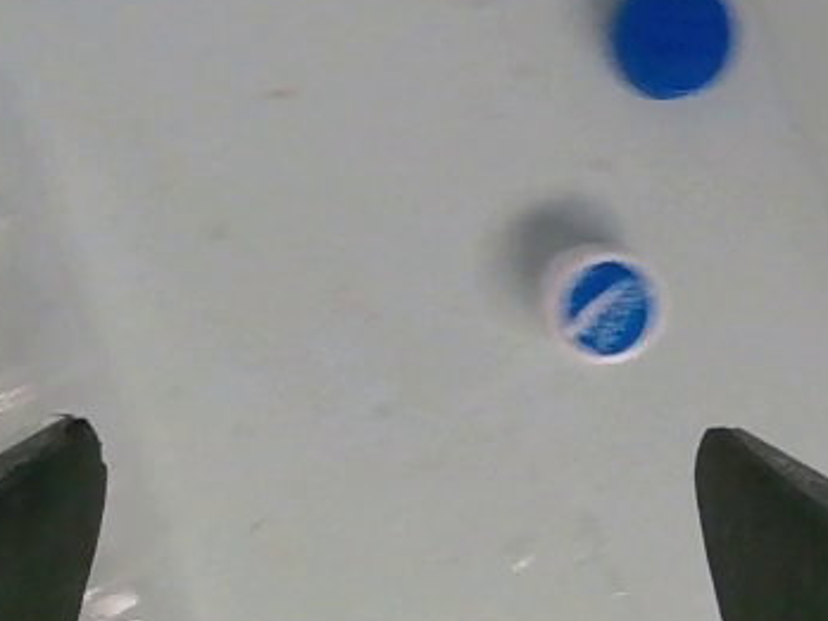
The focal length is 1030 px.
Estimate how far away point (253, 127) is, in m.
0.251
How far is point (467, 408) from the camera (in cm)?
27.3
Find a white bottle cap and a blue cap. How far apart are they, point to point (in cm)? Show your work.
White bottle cap: at (600, 293), depth ≈ 25.8 cm
Blue cap: at (672, 20), depth ≈ 25.5 cm
Offset across the image ≈ 7.0 cm
Depth offset = 25.8 - 25.5 = 0.3 cm
Total distance = √(offset across the image² + depth offset²) = √(7.0² + 0.3²) = 7.0 cm
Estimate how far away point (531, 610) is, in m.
0.286
